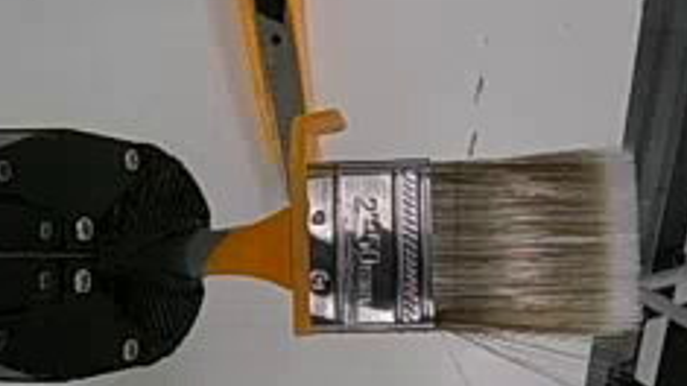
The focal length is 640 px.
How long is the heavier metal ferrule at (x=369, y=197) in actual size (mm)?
47mm or so.

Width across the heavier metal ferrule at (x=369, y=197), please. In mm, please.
33mm wide.

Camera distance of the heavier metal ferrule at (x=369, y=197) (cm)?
Roughly 18.0cm from the viewpoint.

